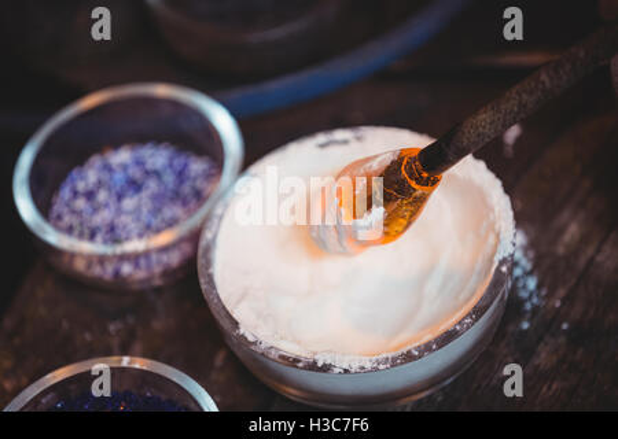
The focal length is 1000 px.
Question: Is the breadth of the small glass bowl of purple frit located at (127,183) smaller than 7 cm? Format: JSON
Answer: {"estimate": false}

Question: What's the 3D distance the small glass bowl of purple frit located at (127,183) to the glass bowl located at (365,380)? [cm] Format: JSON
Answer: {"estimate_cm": 16.4}

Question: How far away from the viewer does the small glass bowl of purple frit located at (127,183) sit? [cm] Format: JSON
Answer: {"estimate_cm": 44.2}

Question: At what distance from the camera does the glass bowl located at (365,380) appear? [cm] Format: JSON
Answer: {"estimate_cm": 33.2}

